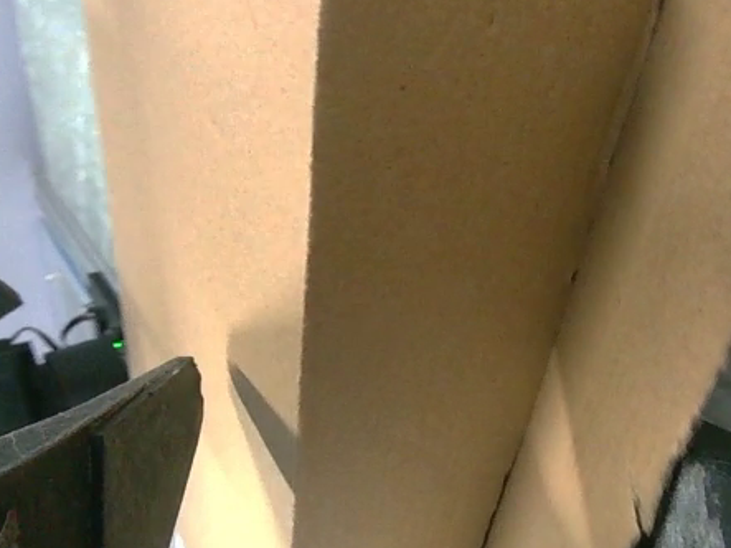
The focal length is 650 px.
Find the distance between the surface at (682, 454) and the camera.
8.7 centimetres
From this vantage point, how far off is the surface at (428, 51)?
8.2 centimetres
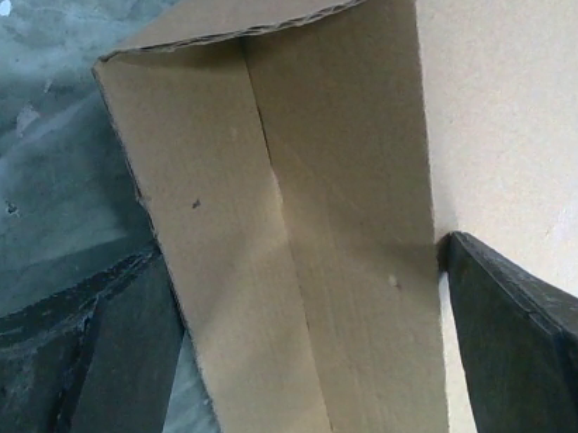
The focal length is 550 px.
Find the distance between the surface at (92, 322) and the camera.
9.7 centimetres
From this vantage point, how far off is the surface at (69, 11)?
12.0 centimetres
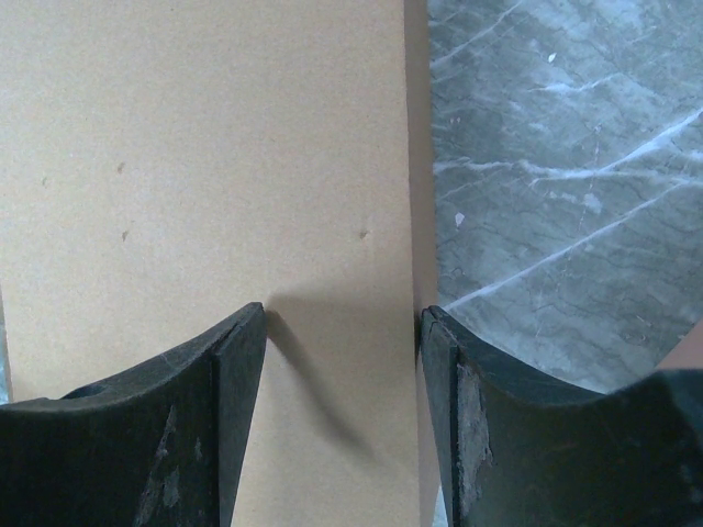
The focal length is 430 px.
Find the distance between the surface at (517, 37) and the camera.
17.8 centimetres
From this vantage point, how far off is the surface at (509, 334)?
19.2 centimetres
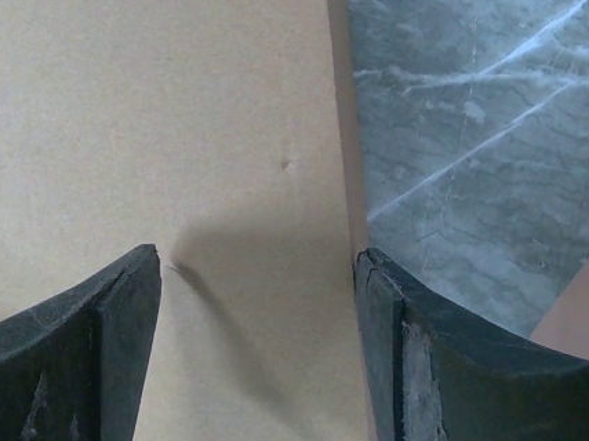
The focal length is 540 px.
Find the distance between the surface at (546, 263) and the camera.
19.7 centimetres
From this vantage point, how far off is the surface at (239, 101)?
14.5 centimetres
